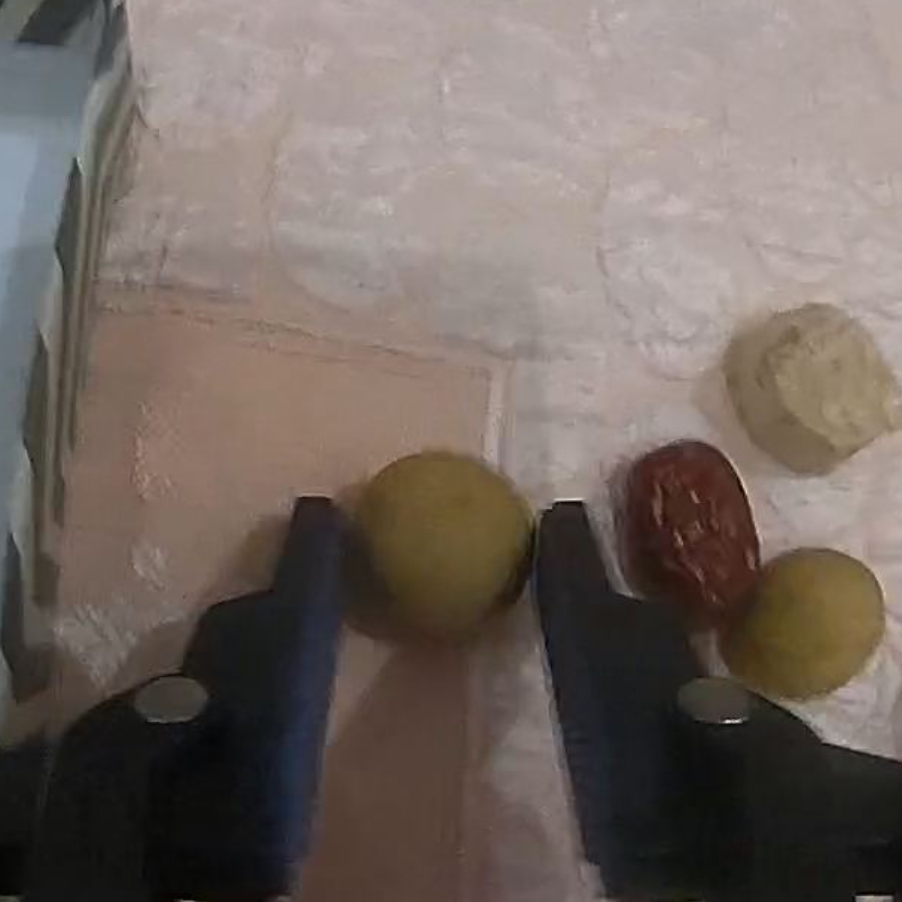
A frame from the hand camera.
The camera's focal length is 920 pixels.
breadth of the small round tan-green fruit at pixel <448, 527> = 2.2 centimeters
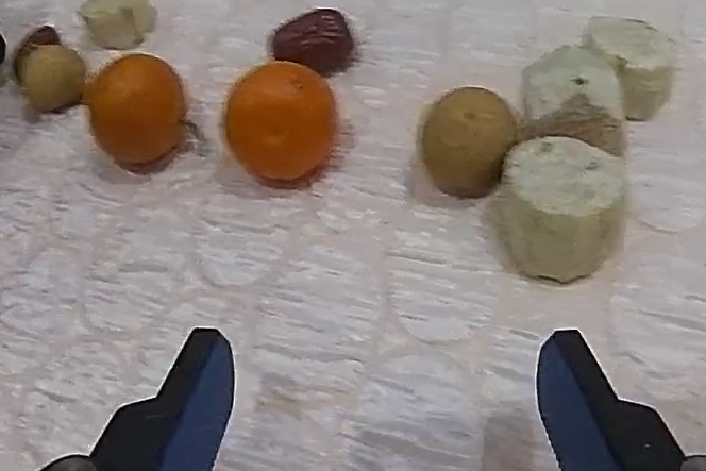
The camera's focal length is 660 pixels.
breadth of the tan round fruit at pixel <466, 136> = 2.3 centimeters
